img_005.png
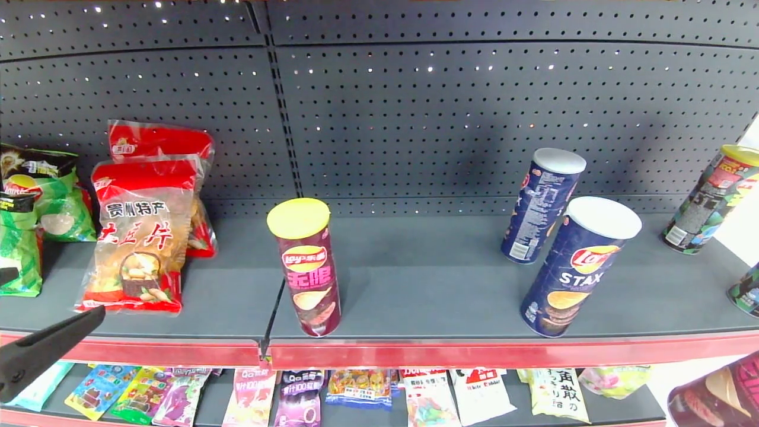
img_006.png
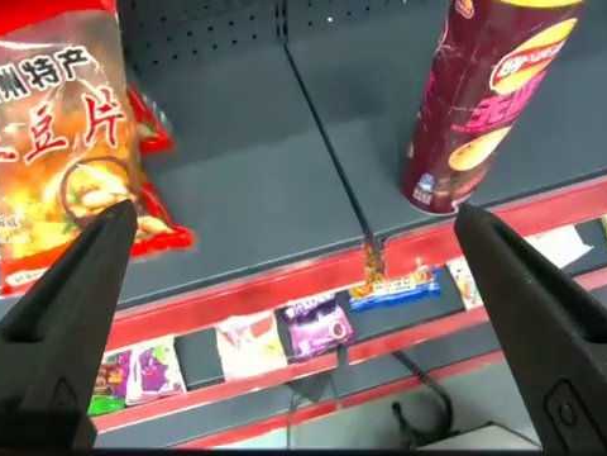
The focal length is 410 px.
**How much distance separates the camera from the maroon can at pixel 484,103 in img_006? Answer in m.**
Roughly 0.273 meters.

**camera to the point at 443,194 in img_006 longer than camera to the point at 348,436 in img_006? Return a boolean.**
false

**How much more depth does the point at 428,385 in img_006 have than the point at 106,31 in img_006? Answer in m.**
That's about 0.807 meters.

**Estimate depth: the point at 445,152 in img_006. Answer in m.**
It's roughly 0.321 meters from the lens.

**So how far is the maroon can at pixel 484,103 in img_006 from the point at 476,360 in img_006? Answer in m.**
About 1.027 meters apart.

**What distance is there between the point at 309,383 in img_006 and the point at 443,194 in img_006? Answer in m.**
Close to 0.827 meters.

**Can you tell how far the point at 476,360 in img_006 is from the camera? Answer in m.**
Around 1.139 meters.

